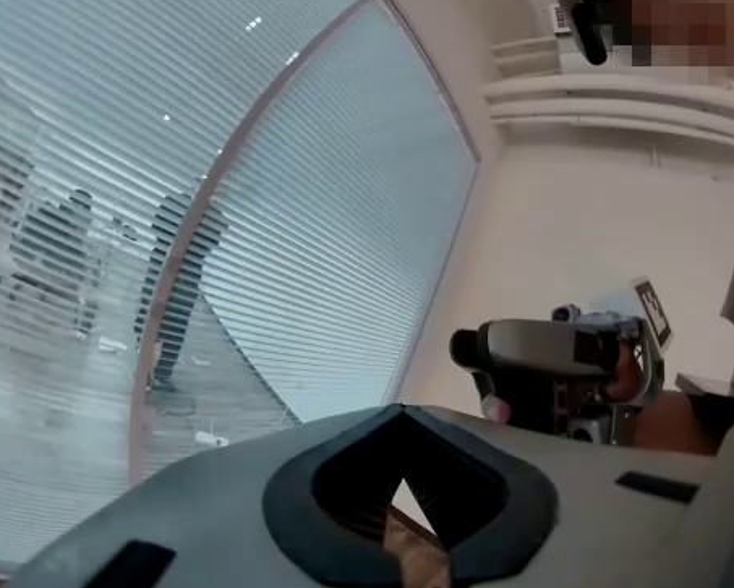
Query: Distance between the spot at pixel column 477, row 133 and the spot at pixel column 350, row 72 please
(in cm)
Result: It comes to 96.0cm.
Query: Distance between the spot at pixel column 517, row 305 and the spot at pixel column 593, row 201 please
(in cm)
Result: It comes to 86.6cm.
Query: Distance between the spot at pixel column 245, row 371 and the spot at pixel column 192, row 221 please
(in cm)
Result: It comes to 43.1cm.
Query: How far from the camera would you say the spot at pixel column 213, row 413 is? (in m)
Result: The spot at pixel column 213, row 413 sits about 0.626m away.
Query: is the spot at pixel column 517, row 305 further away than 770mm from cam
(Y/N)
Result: Y
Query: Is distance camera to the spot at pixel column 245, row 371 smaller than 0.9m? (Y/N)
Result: Y
